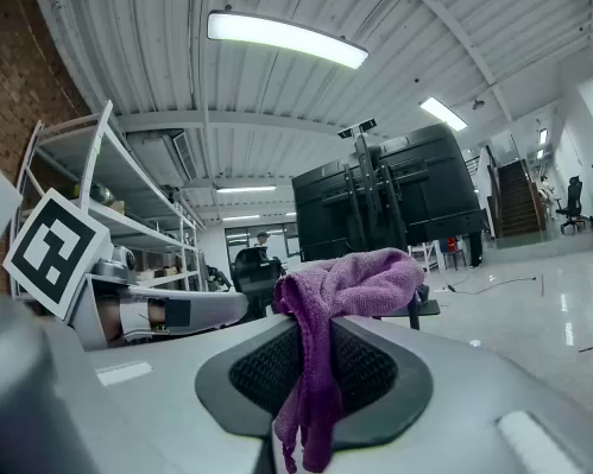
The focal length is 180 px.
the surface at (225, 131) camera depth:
2.271 meters
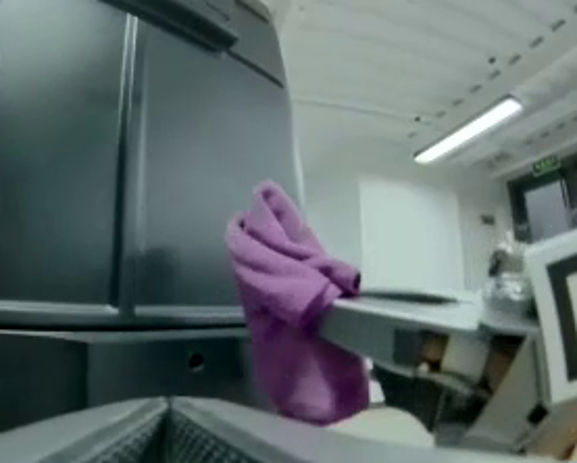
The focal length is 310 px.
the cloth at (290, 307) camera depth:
0.194 meters
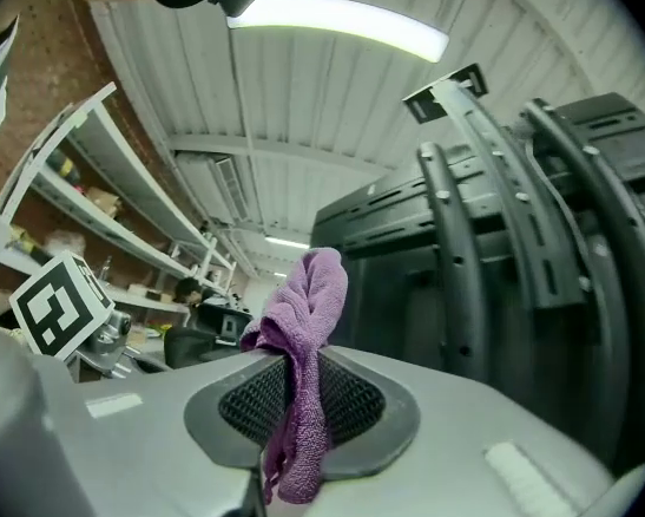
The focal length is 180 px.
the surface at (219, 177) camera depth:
1.920 meters
